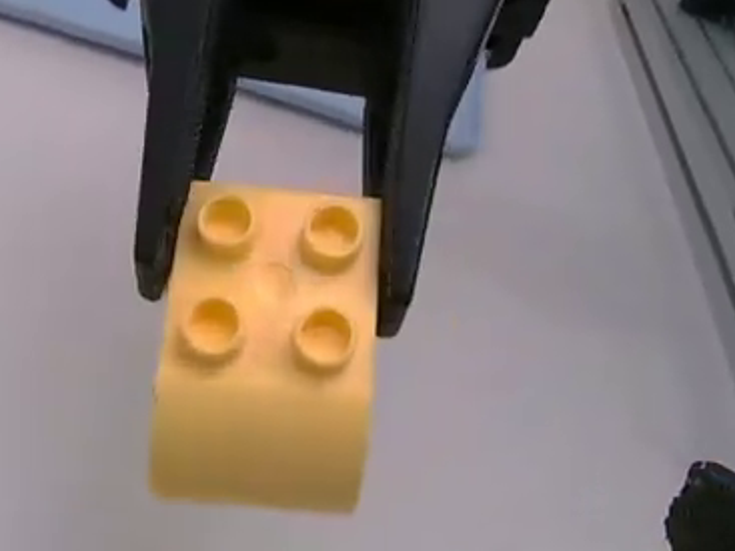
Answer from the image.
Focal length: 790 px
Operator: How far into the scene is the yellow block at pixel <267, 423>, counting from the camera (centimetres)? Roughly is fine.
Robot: Approx. 11 cm
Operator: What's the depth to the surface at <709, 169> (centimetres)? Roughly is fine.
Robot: Approx. 55 cm
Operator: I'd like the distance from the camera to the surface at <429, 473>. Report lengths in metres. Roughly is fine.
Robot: Approx. 0.33 m
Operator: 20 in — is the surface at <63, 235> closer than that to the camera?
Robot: Yes
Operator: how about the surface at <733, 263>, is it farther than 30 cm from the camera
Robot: Yes
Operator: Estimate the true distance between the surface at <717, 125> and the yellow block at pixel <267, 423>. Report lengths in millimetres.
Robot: Approx. 575 mm
